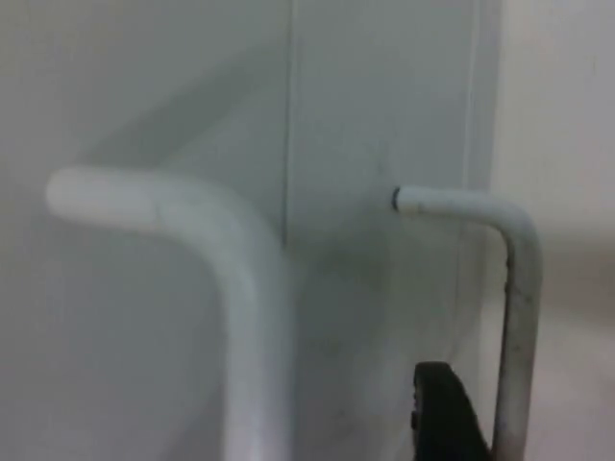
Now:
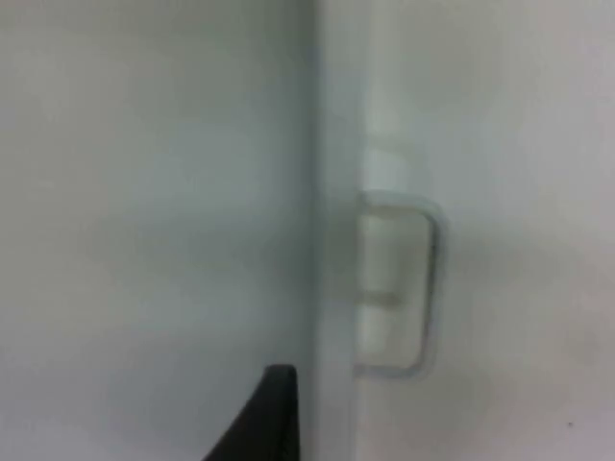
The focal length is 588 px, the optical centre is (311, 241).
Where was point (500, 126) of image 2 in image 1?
out of view
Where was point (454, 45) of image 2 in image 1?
out of view
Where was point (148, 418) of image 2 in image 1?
out of view
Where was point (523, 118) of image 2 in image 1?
out of view
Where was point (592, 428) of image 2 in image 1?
out of view
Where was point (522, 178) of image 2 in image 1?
out of view
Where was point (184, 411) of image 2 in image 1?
out of view
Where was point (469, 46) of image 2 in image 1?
out of view
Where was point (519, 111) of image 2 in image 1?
out of view
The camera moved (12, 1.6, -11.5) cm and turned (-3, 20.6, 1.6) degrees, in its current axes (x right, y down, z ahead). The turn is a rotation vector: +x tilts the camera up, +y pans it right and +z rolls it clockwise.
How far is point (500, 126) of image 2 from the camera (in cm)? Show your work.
Same point in image 1: out of view, so can't triangulate
Depth: about 22.1 cm
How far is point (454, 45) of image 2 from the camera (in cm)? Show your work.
Same point in image 1: out of view, so can't triangulate
Depth: about 21.9 cm
